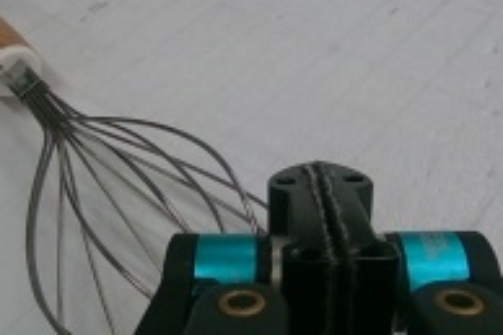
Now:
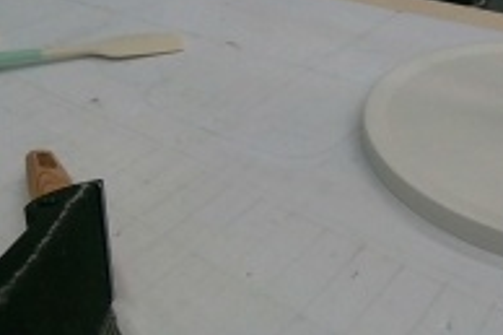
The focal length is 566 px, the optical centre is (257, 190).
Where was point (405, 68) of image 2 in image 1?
out of view
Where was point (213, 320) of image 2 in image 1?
[243, 57]
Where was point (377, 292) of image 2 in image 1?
[417, 24]
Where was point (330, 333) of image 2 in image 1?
[366, 61]
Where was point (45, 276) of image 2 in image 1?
on the gripper
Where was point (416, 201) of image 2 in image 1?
out of view
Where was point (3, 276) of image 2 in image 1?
on the gripper
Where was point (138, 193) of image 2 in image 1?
out of view
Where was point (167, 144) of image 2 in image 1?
out of view
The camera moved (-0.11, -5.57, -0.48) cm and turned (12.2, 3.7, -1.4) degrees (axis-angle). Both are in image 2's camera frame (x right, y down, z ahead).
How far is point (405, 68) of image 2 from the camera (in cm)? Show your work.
Same point in image 1: out of view, so can't triangulate
Depth by eye ≈ 35.7 cm
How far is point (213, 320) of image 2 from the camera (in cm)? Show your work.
Same point in image 1: (243, 57)
Lens distortion: small
Corrected for the turn = (243, 57) rotated by (-12.2, -3.7, 1.4) degrees = (209, 179)
Shift in y = 179 − 320 = -141 px
Pixels from centre = 179 − 190 = -11 px
Depth = (focal length × move down − pixels from centre × move ahead) ÷ shift = (566 × (-5.57) − (-11) × (-0.48)) ÷ (-141) = (-3152.62 − 5.28) ÷ (-141) = -3157.9 ÷ (-141) = 22.4 cm
